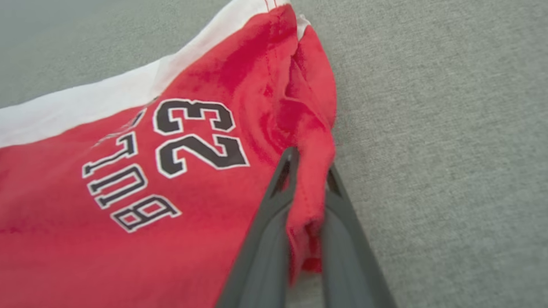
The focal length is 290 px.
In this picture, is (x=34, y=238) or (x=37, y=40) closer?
(x=34, y=238)

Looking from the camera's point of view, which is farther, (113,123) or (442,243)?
(113,123)

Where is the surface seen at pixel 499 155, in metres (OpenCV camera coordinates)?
(0.093, 0.001, 0.110)

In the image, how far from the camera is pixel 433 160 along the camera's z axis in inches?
4.60

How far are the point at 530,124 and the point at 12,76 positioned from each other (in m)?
0.389

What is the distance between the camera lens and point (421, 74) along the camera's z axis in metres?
0.137

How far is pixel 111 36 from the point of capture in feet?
0.809

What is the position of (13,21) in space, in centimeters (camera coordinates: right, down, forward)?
(-56.5, -28.6, 61.3)

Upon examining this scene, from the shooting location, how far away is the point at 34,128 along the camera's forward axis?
17.8 cm

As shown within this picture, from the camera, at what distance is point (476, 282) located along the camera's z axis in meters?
0.096

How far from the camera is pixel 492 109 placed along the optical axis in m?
0.119

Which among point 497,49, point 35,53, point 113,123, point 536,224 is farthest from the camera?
point 35,53

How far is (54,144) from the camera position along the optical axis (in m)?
0.161

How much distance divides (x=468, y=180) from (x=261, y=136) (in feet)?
0.279

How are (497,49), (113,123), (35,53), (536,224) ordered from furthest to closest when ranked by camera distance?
(35,53)
(113,123)
(497,49)
(536,224)

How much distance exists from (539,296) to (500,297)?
0.012 metres

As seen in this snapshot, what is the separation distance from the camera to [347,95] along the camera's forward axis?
143mm

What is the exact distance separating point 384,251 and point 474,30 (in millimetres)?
127

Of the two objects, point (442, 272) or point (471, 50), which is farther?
point (471, 50)

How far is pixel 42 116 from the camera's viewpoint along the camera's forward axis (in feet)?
0.592

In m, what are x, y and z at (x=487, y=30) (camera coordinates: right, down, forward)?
(0.114, -0.066, 0.138)

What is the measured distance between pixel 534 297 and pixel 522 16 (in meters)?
0.140
